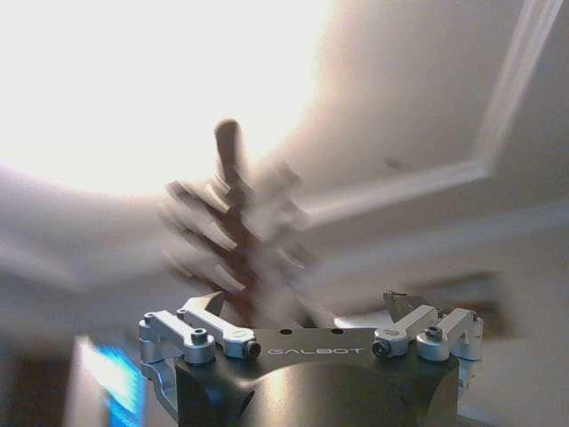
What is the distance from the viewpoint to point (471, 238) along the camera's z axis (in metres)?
2.255

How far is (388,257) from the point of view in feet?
7.770
